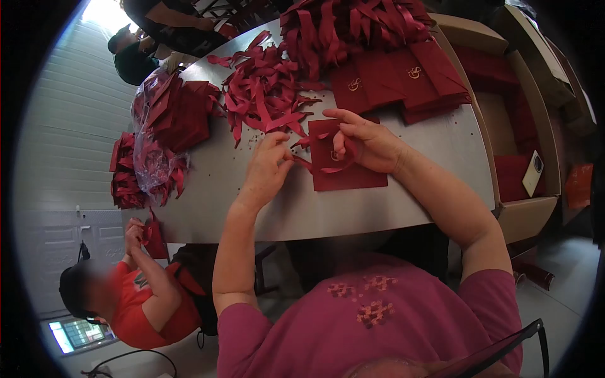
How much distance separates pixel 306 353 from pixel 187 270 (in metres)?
0.685

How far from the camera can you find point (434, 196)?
271 mm

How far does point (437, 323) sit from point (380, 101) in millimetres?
366

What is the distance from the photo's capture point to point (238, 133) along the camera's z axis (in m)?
0.436

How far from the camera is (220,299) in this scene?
320 millimetres

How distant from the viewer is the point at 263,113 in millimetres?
399

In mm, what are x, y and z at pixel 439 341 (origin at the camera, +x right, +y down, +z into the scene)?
(146, 160, 138)

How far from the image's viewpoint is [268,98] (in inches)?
15.75

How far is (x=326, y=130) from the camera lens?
0.343 meters

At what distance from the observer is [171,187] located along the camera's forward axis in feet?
1.628

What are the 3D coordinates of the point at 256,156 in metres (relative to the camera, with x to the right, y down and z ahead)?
(-0.093, -0.075, 0.319)

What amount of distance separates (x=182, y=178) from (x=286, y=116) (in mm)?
350

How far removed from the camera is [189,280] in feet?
1.951

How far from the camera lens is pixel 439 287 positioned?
0.734 feet

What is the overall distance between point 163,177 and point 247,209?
339 mm

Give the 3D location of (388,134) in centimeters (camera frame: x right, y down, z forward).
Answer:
(12.7, -10.7, 28.3)

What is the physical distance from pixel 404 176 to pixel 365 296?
8.29 inches
